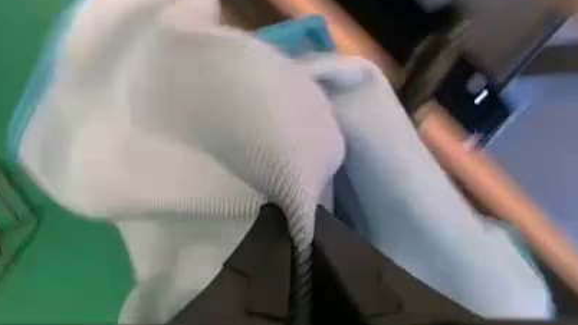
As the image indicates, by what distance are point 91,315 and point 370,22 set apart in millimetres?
201

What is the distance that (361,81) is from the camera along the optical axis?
0.376ft

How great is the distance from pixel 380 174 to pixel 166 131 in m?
0.05

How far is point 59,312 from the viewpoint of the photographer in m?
0.23

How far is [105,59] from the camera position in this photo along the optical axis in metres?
0.11

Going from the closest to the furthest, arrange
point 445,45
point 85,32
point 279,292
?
point 279,292 → point 85,32 → point 445,45

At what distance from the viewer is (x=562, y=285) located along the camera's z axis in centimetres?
25.3

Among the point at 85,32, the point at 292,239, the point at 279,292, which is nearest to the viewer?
the point at 279,292

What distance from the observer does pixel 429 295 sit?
0.07 m

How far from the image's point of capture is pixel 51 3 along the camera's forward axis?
206 millimetres

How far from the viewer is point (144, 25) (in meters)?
0.11

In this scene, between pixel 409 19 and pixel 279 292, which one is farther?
pixel 409 19

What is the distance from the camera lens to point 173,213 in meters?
0.11

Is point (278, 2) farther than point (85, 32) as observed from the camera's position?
Yes

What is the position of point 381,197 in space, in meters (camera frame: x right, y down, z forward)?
(0.023, 0.009, 0.122)

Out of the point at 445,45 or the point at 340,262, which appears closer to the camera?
the point at 340,262

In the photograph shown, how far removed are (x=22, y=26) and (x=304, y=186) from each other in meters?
0.18

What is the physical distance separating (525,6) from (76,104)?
0.691 ft

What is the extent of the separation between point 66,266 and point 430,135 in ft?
0.63

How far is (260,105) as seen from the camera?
0.10 meters

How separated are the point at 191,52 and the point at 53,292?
0.18 metres

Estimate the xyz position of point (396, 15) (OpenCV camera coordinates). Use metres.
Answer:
(0.050, -0.070, 0.225)

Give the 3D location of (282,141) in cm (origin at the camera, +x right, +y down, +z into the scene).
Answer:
(-0.2, -0.4, 10.0)
